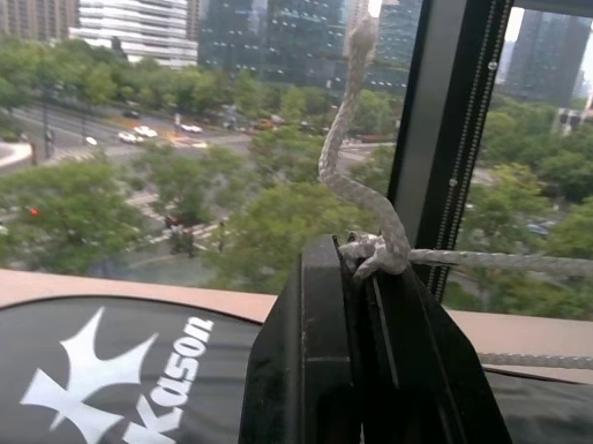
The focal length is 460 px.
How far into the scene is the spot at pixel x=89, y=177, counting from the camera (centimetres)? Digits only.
96
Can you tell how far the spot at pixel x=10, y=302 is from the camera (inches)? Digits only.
15
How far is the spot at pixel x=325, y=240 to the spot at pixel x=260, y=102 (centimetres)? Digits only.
84
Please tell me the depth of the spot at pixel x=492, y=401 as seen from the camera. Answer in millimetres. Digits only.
63
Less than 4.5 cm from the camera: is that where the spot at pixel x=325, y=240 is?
No
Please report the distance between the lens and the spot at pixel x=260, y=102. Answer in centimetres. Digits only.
90
